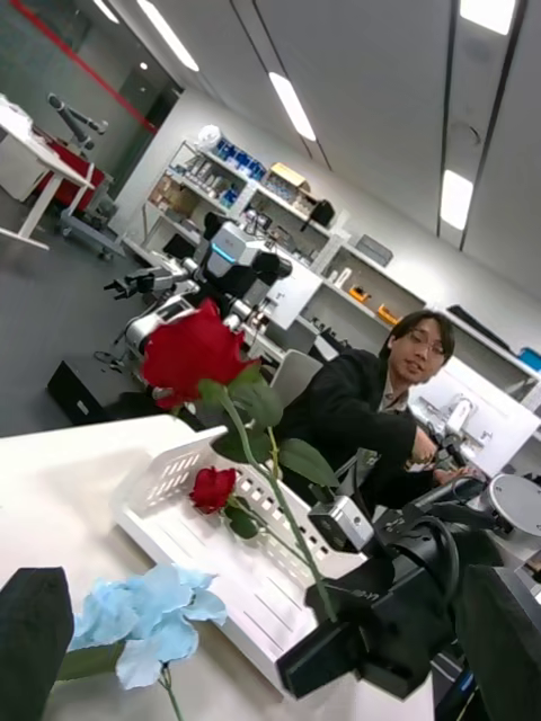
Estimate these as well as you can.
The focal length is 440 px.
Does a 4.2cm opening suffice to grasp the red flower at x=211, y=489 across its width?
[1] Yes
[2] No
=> 2
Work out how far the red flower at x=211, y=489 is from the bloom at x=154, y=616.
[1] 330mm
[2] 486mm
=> 1
